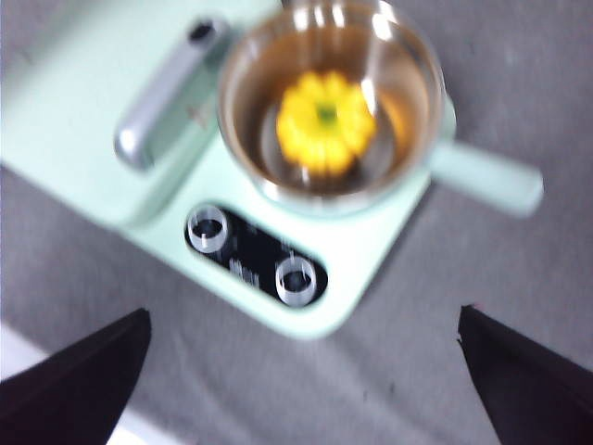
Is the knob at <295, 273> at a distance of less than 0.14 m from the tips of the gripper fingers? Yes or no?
No.
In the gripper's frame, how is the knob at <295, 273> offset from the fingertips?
Left 0.008 m, down 0.089 m, forward 0.195 m.
